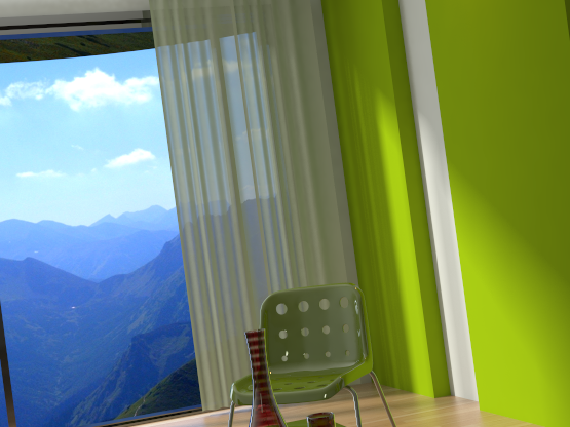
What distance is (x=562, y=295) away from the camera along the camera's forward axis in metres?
3.76

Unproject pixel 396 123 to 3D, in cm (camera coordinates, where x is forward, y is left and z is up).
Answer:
(508, -62, 50)

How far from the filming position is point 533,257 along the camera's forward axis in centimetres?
393

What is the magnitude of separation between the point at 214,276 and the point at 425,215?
1.32 m

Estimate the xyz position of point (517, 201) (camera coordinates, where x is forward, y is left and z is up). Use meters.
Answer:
(4.01, -1.02, 0.05)

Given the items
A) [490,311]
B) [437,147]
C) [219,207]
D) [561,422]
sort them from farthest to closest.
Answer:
1. [219,207]
2. [437,147]
3. [490,311]
4. [561,422]

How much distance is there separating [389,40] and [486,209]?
1299 millimetres

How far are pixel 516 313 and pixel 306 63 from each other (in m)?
2.34

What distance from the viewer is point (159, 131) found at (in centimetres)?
1162

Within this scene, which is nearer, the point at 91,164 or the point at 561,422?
the point at 561,422

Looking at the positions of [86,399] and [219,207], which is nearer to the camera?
[219,207]

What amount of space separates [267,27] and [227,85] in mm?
470

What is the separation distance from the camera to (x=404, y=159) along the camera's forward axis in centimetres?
506

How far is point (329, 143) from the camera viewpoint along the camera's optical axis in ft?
19.3

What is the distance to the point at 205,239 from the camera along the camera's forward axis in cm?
546

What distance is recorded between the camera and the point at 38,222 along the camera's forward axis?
11.3 metres

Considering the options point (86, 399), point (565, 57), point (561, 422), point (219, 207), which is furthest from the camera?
point (86, 399)

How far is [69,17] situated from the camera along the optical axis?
5446 mm

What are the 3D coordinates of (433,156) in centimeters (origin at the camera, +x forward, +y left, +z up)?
(492, -80, 31)

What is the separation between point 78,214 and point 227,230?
6.33m

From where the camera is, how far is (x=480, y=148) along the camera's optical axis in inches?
168

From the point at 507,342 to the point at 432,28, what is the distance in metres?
1.59

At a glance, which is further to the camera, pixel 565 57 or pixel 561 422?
pixel 561 422
